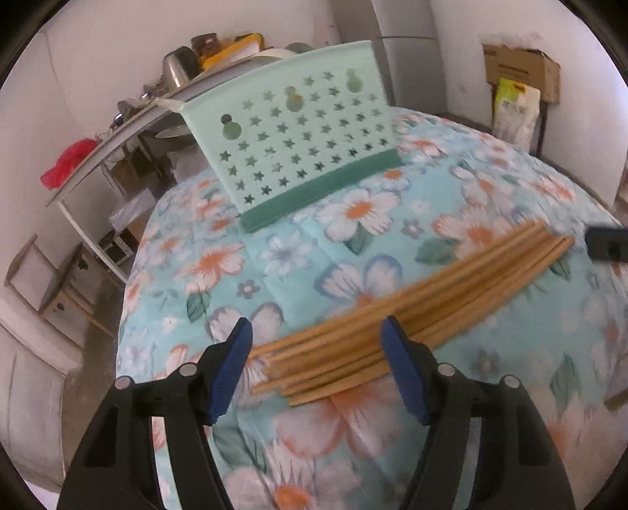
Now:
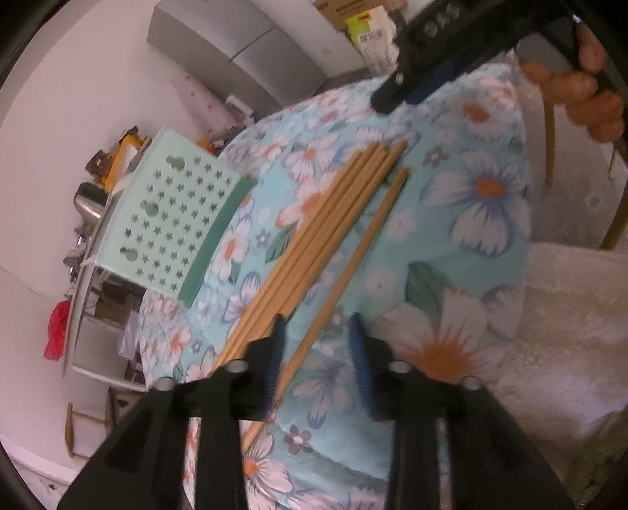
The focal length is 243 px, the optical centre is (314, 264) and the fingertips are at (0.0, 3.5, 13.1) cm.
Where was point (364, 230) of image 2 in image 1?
[534, 301]
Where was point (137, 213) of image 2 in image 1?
[275, 93]
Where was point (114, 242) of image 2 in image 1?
[223, 102]
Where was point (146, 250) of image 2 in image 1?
[252, 138]
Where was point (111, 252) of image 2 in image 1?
[211, 110]
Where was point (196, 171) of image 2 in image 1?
[364, 106]
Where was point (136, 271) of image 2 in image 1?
[221, 152]
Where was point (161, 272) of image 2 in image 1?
[248, 173]
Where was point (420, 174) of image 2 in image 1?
[581, 286]
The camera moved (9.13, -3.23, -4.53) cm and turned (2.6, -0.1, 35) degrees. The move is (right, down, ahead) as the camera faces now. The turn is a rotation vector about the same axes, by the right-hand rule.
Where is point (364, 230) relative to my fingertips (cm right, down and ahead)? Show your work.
Same point in image 1: (534, 301)
Lens distortion: too large to triangulate
Depth ~ 14.1 cm
Right of the camera = (x - centre x) * depth / focal length = (364 - 314) * 14.1 / 243 = 2.9 cm
Down from the camera = (y - centre y) * depth / focal length = (230 - 264) * 14.1 / 243 = -2.0 cm
Offset = (right, down, depth) - fingertips = (2.9, -2.0, 14.1) - (0.0, 3.5, 13.1) = (2.9, -5.5, 1.0) cm
Between the fingers? no
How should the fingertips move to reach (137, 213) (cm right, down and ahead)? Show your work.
Same point in image 1: (275, 93)
Lens distortion: too large to triangulate
Depth ~ 21.0 cm
Right of the camera ~ -19.4 cm
Down from the camera ~ -5.6 cm
Offset = (right, down, depth) - fingertips = (-19.4, -5.6, 21.0) - (0.0, 3.5, 13.1) = (-19.4, -9.1, 7.9) cm
Between the fingers? no
